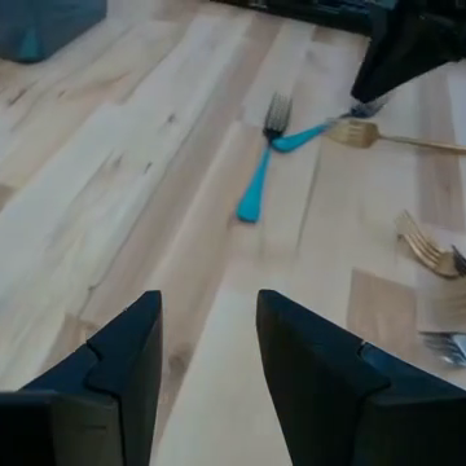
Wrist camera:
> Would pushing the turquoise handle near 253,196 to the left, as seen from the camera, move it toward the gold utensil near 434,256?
No
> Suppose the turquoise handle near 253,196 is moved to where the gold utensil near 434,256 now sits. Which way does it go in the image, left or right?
Right
